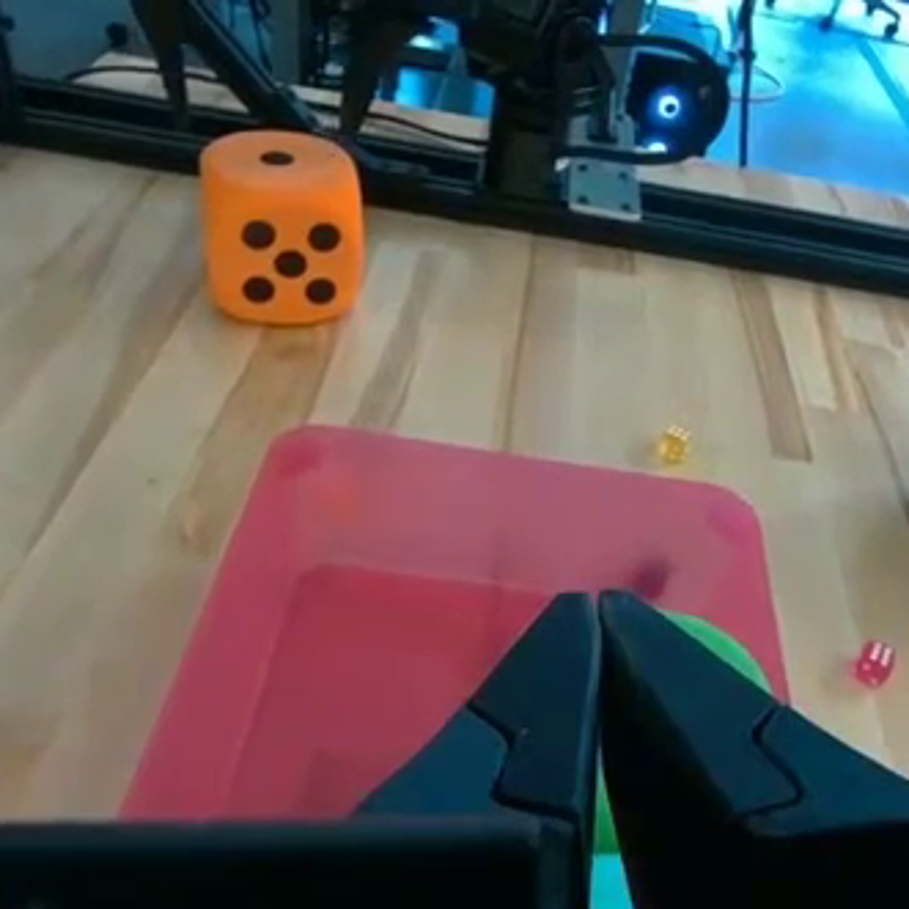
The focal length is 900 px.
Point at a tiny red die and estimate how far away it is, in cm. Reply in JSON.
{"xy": [871, 671], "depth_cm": 37.3}
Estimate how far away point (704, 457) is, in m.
0.469
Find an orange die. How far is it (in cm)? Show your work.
Location: (286, 245)
Endpoints: (282, 133), (282, 322)
Apparent size = 322 - 133 = 189 px
Actual size: about 10.2 cm
Distance from the camera = focal length * actual size / apparent size = 900 * 10.2 / 189 = 48.6 cm
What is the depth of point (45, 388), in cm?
43.0
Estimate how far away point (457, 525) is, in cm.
36.9
